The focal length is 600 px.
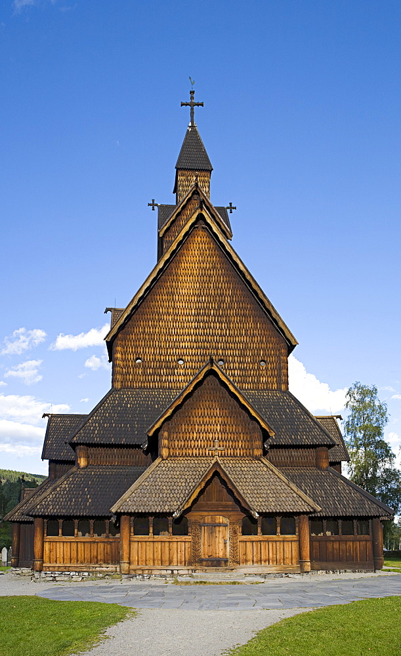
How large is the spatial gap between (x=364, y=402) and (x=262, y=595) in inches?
1164

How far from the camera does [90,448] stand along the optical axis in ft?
77.5

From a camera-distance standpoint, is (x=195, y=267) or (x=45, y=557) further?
(x=195, y=267)

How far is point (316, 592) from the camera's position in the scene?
1655 cm

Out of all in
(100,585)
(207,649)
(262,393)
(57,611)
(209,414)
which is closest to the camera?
(207,649)

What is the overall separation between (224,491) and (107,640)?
10464 mm

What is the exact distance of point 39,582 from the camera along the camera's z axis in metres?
20.5

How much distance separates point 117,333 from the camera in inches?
1040

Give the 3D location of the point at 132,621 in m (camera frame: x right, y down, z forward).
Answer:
(-1.39, 6.00, 12.35)

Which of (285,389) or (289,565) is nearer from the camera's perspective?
(289,565)

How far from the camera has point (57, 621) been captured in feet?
40.9

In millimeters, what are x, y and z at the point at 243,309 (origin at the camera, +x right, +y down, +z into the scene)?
(1971, -851, 27516)

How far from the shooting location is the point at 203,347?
1054 inches

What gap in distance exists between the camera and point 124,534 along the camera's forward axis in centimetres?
2055

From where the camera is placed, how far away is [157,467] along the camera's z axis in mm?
21484

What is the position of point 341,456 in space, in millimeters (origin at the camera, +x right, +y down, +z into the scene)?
(6389, 5840, 27375)

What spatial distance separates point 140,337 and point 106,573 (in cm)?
974

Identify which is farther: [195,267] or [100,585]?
[195,267]

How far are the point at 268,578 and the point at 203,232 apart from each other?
1532 centimetres

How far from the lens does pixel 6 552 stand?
29641mm

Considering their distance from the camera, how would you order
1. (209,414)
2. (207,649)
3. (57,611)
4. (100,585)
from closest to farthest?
(207,649) → (57,611) → (100,585) → (209,414)

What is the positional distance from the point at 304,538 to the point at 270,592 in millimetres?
4469

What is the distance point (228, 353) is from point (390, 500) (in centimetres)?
2086
